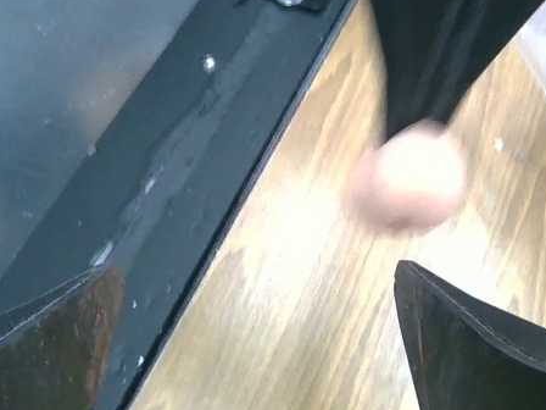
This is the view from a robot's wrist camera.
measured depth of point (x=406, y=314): 135 mm.
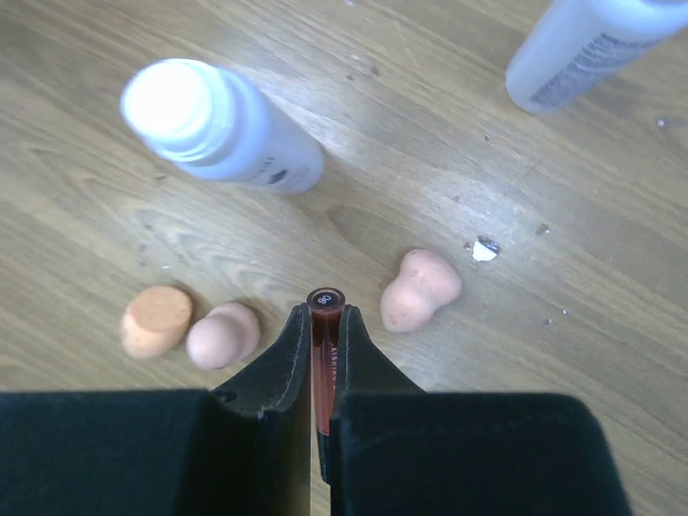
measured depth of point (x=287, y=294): 290 mm.
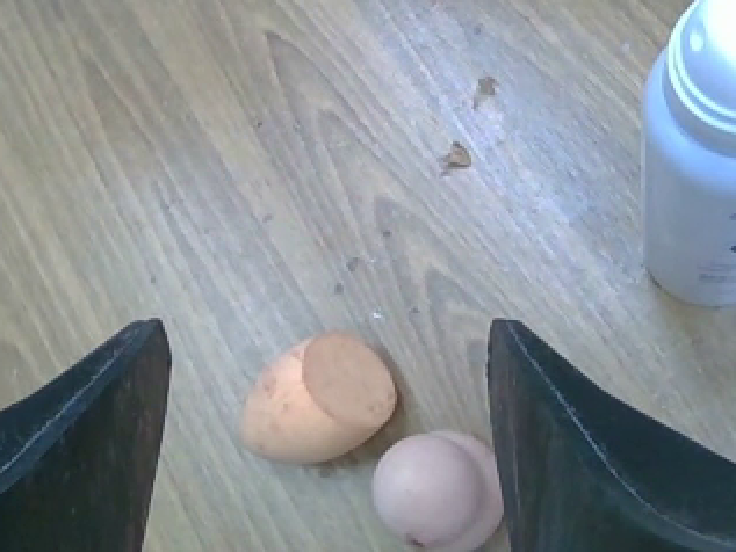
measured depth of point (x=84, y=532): 106 mm.
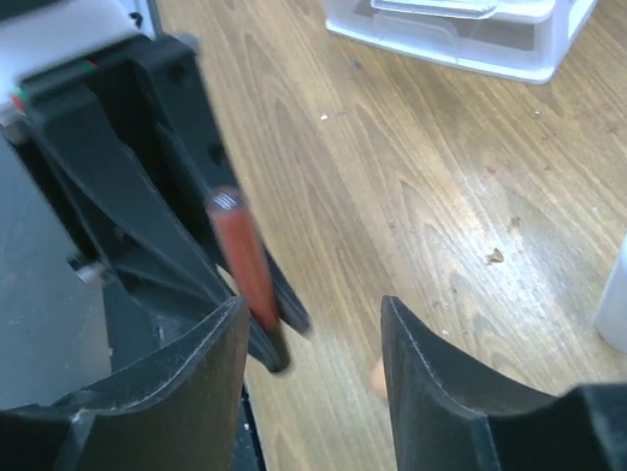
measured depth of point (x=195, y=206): 193 mm.
